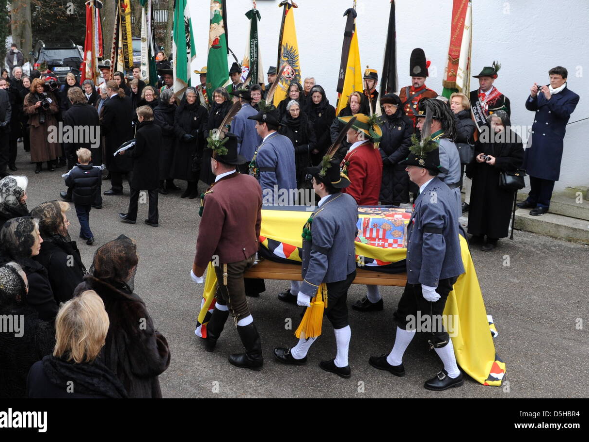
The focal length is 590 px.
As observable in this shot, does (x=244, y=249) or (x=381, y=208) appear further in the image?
(x=381, y=208)

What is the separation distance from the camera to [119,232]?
851 centimetres

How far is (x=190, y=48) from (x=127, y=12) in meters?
2.14

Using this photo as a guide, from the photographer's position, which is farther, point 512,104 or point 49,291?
point 512,104

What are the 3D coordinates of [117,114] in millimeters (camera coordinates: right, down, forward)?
(-3111, -1875, 10322)

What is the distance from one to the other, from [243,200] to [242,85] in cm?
722

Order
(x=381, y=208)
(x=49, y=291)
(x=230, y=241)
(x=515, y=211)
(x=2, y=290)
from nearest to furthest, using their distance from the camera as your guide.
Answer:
(x=2, y=290) → (x=49, y=291) → (x=230, y=241) → (x=381, y=208) → (x=515, y=211)

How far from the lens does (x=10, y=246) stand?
4005mm

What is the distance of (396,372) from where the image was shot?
4989 mm

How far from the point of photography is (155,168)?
343 inches

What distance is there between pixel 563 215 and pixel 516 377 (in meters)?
4.65

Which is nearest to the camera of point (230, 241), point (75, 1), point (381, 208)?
point (230, 241)

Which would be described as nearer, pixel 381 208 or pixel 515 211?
pixel 381 208

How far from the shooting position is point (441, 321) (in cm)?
475

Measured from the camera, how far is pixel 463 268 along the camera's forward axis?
4669mm

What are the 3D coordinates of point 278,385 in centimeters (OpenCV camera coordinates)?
(-13, 134, 479)

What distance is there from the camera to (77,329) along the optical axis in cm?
282

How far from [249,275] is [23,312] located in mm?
2202

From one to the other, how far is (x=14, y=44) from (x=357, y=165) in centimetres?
2198

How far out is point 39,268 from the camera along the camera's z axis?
158 inches

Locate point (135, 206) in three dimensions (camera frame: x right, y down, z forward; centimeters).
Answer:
(-239, -21, 883)

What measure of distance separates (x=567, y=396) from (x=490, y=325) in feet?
3.80

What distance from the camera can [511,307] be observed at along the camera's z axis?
20.8 ft
